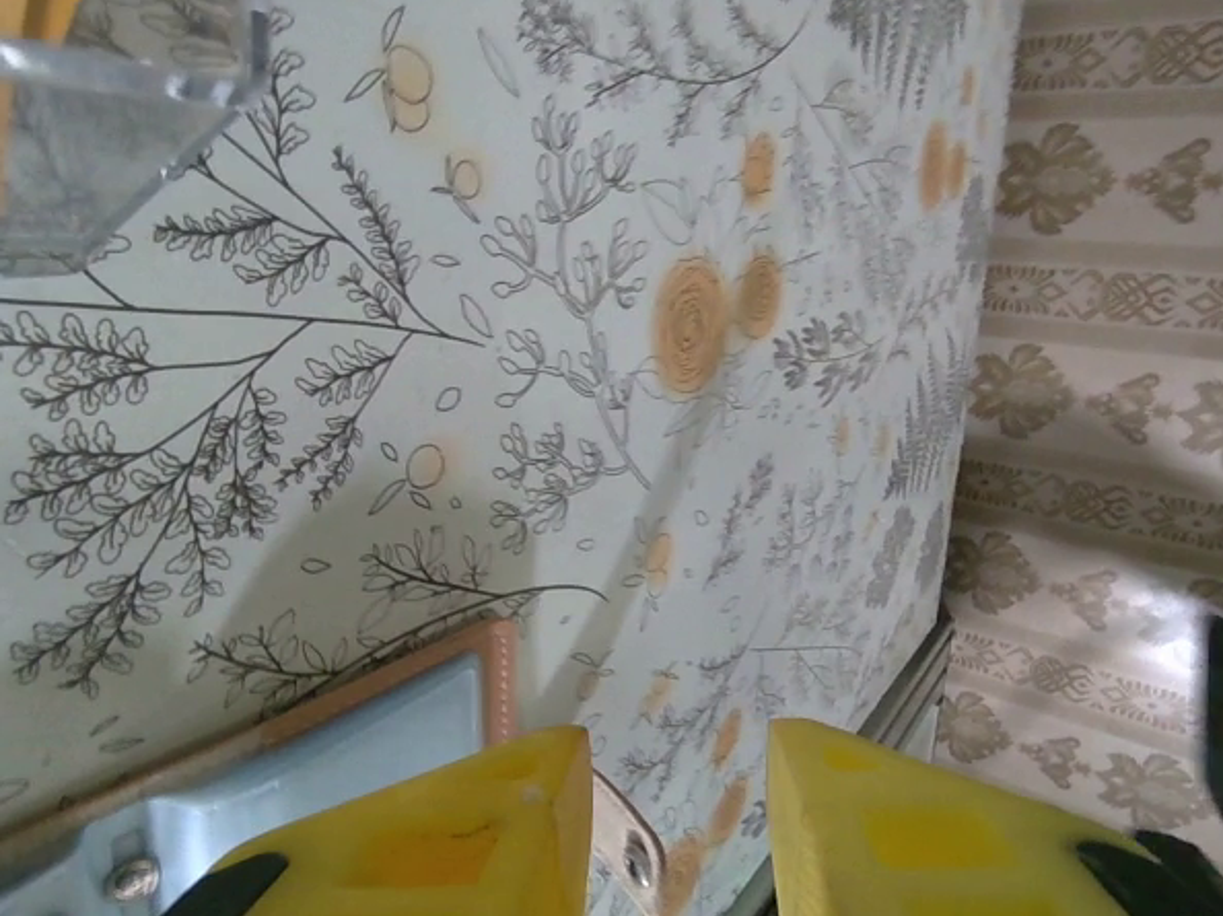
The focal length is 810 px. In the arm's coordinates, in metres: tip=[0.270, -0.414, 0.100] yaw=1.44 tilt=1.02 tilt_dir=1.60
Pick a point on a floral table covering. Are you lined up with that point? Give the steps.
Floral table covering: at (561, 313)
Spot straight below the gripper: (275, 601)
Gap right in the picture ≈ 0.075 m
Gap up in the picture ≈ 0.039 m
Picture right, in the arm's axes = (cos(yaw), sin(yaw)) = (cos(1.44), sin(1.44)) = (0.130, 0.991)
Picture up, in the arm's axes = (-sin(yaw), cos(yaw)) = (-0.991, 0.130)
Move = gap right × picture right + gap up × picture up = 0.075 × (0.130, 0.991) + 0.039 × (-0.991, 0.130) = (-0.029, 0.079) m
New position = tip + move = (0.270, -0.414) + (-0.029, 0.079) = (0.241, -0.335) m
Distance to move = √((-0.029)² + 0.079²) = 0.084 m
Lined up (within 0.02 m)? 0.084 ≥ 0.02, so no
